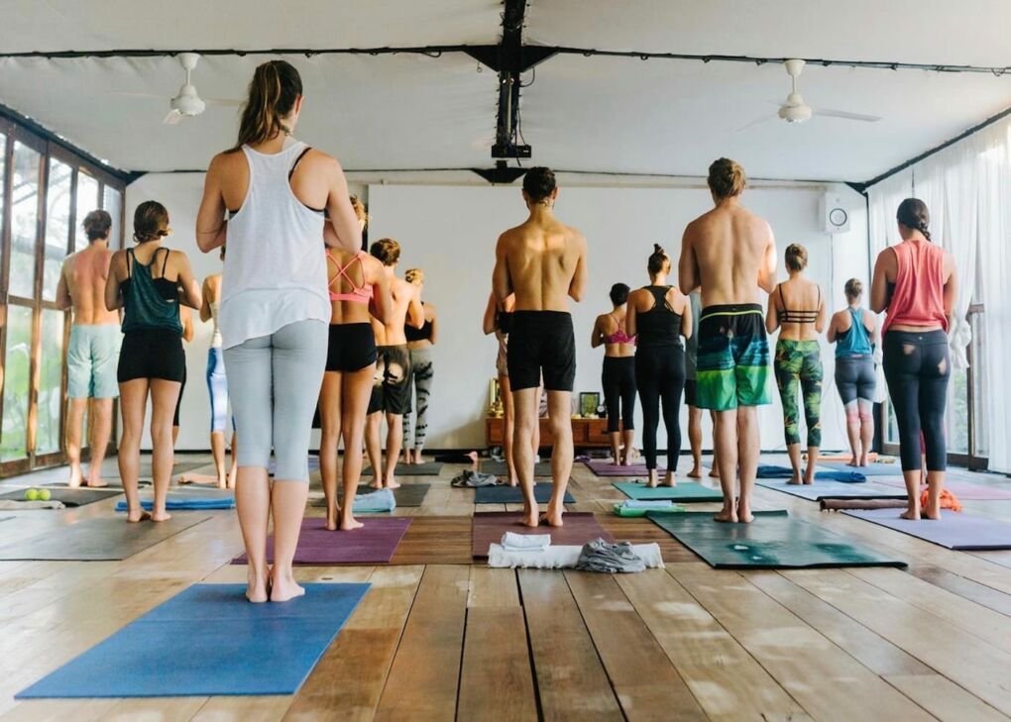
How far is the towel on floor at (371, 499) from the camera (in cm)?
419.1
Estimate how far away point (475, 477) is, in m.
5.469
